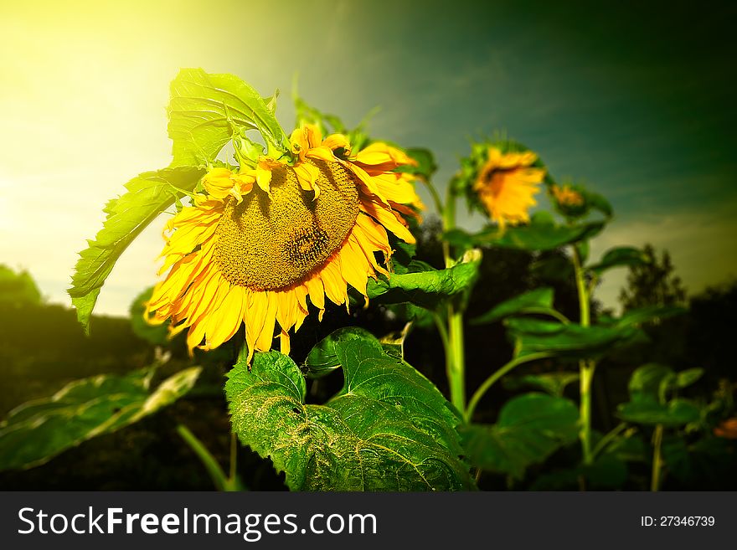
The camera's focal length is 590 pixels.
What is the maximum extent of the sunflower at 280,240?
270 mm
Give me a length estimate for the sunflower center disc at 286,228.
136 mm
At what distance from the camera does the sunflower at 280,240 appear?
488 mm
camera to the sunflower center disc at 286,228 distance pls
490 mm
